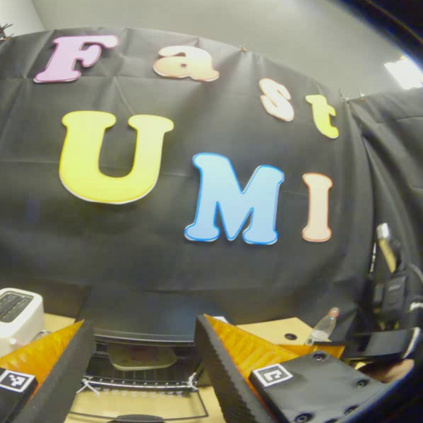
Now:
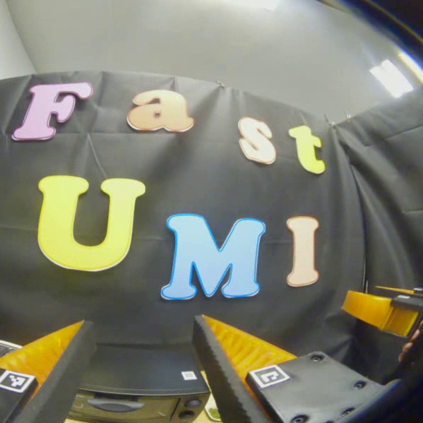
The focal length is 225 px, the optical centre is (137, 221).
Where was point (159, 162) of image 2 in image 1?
[186, 105]
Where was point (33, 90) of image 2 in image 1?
[57, 41]
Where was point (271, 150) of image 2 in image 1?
[290, 110]
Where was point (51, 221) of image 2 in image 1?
[75, 152]
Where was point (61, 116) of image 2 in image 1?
[87, 62]
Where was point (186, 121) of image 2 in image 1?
[211, 73]
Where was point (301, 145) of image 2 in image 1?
[317, 110]
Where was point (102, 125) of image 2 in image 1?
[128, 70]
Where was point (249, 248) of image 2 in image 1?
[269, 194]
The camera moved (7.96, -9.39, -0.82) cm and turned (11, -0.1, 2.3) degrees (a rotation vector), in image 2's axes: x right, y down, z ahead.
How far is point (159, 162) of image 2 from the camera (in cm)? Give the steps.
In image 1: (186, 105)
Lens distortion: too large to triangulate
Depth ≈ 75.0 cm
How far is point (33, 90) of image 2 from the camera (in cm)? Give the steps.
In image 1: (57, 41)
Lens distortion: too large to triangulate
Depth ≈ 78.6 cm
